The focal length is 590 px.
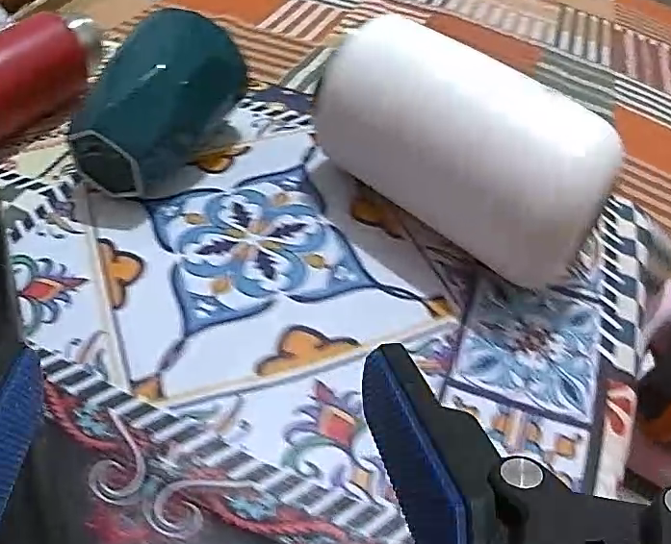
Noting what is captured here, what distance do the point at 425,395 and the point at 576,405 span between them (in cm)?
16.3

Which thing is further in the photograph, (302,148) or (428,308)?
(302,148)

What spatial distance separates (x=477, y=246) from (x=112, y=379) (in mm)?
161

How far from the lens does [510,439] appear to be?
8.74 inches

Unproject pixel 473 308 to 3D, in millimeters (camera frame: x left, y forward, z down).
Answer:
(-62, 264, 17)

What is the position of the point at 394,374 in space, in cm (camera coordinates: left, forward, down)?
(-1.1, 10.9, 1.9)

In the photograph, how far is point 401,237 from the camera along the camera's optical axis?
287 mm

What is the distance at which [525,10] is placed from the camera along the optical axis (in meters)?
0.92

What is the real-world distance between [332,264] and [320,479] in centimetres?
10.2

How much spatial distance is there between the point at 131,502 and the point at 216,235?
5.23 inches

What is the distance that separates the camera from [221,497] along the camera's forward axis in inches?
7.59

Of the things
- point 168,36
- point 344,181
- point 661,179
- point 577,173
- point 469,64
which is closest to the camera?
point 577,173

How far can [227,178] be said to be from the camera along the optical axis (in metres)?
0.30

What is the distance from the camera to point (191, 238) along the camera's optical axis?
27.0 centimetres

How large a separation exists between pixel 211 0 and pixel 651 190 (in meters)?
0.69

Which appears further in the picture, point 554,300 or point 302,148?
point 302,148

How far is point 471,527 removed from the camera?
0.07 meters

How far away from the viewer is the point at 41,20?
0.30 metres

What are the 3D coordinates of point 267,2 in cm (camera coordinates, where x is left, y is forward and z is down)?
(9.3, 84.5, -41.3)

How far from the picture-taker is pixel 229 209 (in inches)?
11.29

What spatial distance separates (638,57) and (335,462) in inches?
37.04

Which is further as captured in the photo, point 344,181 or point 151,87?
point 344,181

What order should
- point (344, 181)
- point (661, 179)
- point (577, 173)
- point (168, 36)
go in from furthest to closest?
point (661, 179) → point (344, 181) → point (168, 36) → point (577, 173)
